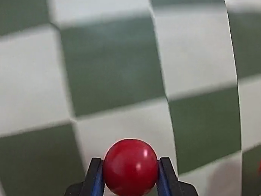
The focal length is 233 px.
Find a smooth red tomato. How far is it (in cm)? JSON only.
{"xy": [131, 167], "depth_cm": 11.1}
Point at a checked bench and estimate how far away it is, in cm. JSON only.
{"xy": [112, 58], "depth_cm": 19.7}
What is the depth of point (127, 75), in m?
0.202
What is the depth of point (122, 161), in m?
0.113
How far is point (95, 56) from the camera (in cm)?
19.3
